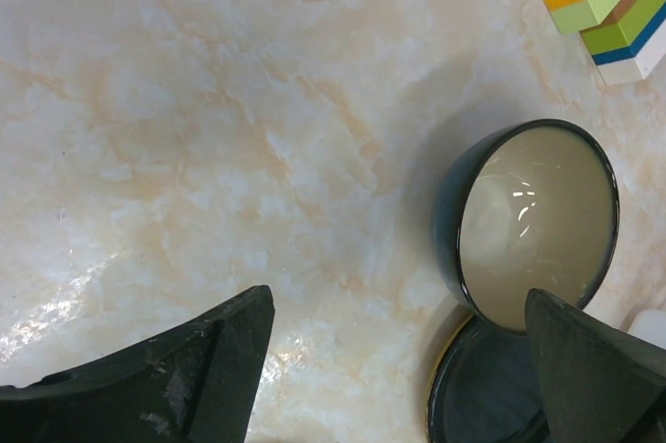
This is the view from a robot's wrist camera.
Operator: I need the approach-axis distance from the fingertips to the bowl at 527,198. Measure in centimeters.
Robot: 13.1
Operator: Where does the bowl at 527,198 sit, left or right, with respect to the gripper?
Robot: right
